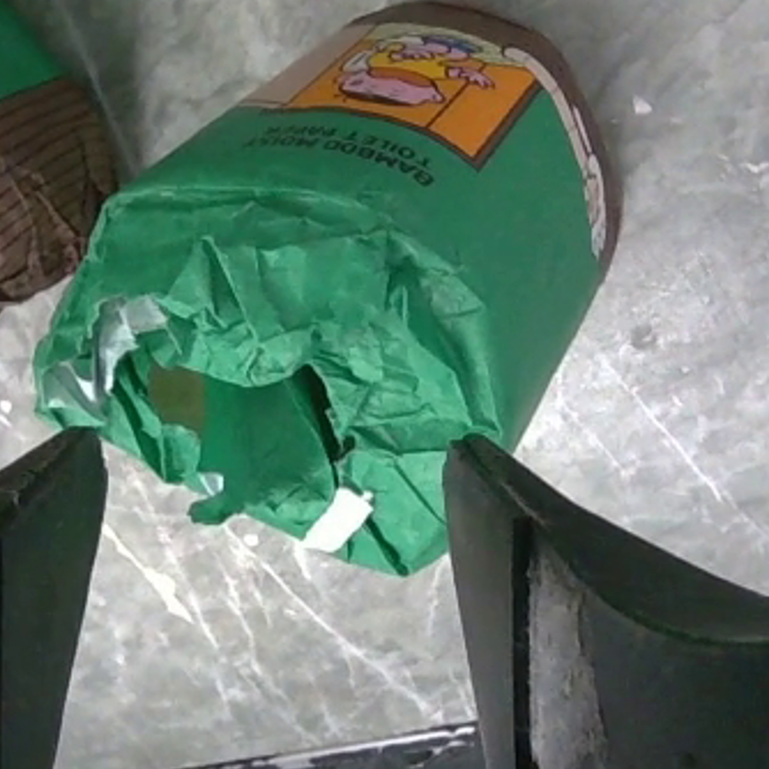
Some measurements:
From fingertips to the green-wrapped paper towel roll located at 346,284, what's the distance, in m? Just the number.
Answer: 0.04
